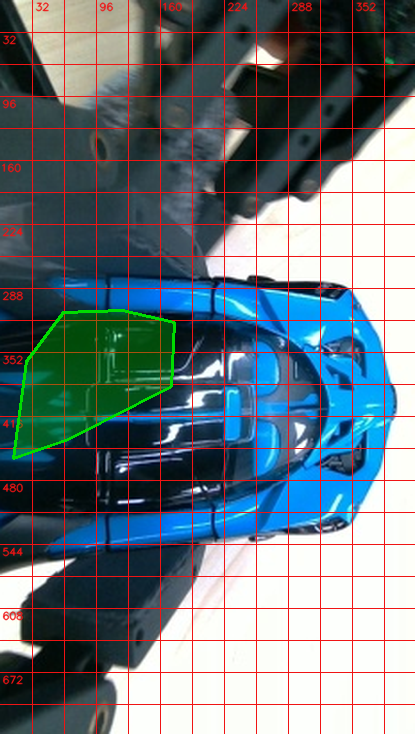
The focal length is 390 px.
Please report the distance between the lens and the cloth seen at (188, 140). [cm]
~10.8 centimetres
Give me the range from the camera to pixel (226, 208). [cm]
~12.6 centimetres
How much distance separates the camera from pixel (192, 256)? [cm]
~8.1 centimetres
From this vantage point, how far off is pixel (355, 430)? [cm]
~9.5 centimetres
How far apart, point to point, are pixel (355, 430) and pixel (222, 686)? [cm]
~18.9 centimetres
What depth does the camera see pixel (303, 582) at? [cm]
~23.6 centimetres
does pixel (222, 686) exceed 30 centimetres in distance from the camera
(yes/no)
no
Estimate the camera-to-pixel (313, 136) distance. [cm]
~11.7 centimetres
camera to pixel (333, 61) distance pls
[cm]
~11.2 centimetres
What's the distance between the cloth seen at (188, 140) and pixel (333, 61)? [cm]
~4.8 centimetres
